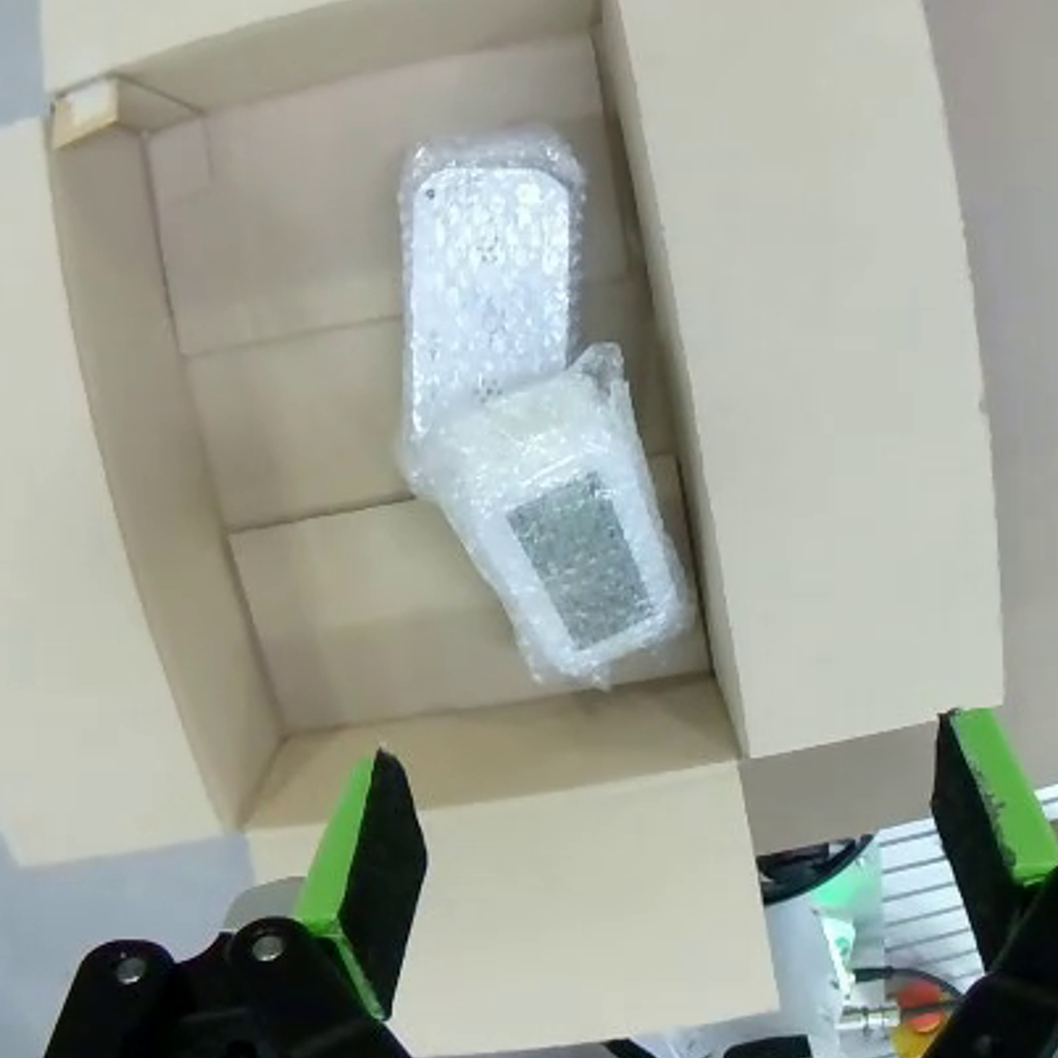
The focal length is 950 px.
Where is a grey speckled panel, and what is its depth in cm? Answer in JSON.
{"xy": [567, 540], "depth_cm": 40.1}
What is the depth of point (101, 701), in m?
0.39
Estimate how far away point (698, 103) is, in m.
0.35
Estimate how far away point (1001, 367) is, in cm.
49.2
